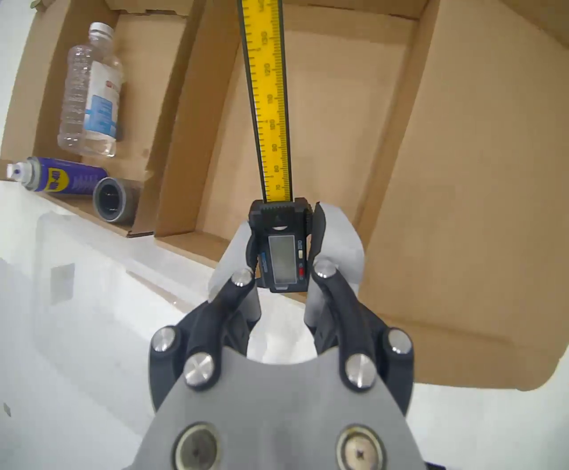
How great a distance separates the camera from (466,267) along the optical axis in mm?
181

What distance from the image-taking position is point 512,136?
169 mm

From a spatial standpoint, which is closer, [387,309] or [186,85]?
[387,309]

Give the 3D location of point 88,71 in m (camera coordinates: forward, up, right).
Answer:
(0.247, 0.198, -0.251)

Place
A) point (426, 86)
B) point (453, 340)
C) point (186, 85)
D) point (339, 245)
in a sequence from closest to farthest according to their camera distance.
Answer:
point (339, 245) < point (426, 86) < point (453, 340) < point (186, 85)

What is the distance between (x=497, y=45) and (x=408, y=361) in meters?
0.259

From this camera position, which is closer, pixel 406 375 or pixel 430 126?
pixel 406 375

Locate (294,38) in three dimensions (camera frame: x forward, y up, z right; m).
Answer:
(0.241, 0.221, 0.013)

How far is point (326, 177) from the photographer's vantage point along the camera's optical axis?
246 mm

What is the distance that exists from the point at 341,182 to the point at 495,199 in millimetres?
139

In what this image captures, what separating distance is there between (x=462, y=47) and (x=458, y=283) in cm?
19.7

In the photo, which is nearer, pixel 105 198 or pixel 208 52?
pixel 208 52

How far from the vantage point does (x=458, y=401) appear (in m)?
0.231

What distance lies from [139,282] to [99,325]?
5.15 inches

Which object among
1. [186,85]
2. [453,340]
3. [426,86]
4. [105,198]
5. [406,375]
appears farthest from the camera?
[105,198]

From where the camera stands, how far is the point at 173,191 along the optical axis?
23.6cm

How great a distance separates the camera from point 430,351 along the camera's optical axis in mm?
173

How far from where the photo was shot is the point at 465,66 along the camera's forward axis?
0.520 ft

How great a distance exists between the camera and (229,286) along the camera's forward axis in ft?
0.279

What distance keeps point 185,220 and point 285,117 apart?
21.3 centimetres

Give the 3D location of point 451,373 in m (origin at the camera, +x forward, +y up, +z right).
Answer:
(0.161, -0.119, 0.135)

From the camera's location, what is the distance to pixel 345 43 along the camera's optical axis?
9.03 inches

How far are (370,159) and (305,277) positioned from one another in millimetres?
165
